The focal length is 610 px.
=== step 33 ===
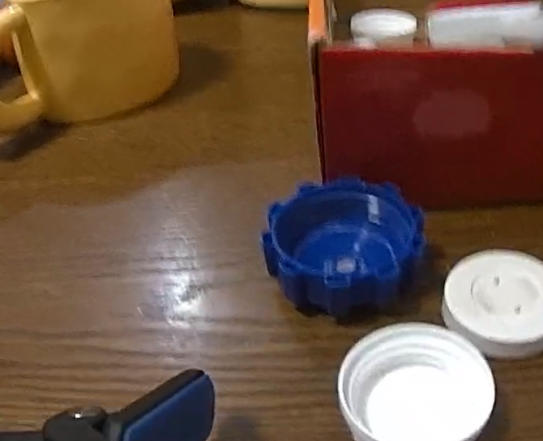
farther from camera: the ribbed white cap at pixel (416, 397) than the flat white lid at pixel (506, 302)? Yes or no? no
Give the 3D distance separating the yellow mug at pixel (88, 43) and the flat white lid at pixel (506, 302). 24.1 cm
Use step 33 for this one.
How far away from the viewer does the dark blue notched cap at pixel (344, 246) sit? 21.1 cm
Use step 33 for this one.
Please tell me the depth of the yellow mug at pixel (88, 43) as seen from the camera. 30.1 cm
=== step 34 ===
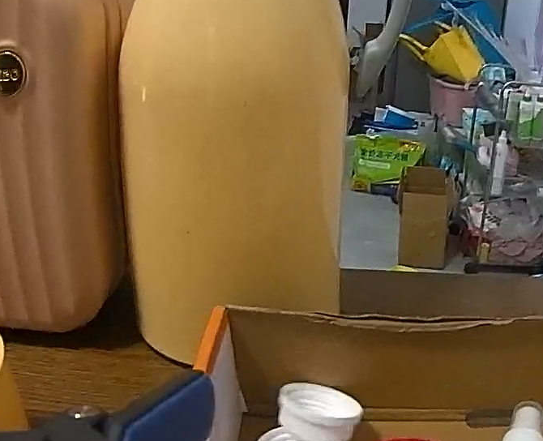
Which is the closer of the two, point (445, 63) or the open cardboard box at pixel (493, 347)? the open cardboard box at pixel (493, 347)
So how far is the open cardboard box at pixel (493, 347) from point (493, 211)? 178.5 cm
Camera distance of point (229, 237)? 34.1 cm
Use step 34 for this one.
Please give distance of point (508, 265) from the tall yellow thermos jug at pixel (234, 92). 191.5 cm
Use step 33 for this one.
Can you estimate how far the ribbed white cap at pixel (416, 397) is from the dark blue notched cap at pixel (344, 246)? 7.0 cm
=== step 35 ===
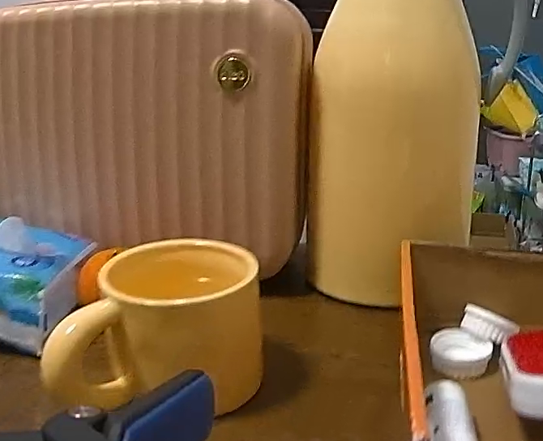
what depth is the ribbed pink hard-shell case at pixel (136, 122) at 46.5 cm
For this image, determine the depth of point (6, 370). 38.7 cm
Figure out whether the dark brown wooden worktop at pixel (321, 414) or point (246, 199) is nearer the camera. the dark brown wooden worktop at pixel (321, 414)
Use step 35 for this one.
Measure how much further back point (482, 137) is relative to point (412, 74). 242.5 cm
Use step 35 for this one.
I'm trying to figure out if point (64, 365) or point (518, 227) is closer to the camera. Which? point (64, 365)
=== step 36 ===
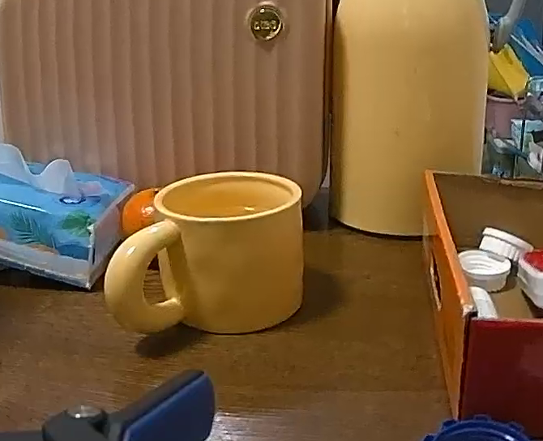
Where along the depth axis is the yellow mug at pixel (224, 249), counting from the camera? 35.6 cm
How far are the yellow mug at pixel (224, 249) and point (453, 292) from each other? 13.9 cm
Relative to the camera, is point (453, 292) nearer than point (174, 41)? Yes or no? yes
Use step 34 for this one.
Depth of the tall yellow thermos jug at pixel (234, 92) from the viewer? 31.1 cm
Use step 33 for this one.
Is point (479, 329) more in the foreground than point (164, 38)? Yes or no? yes
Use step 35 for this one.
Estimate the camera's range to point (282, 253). 48.9 cm
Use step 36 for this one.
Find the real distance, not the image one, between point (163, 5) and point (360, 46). 16.8 cm
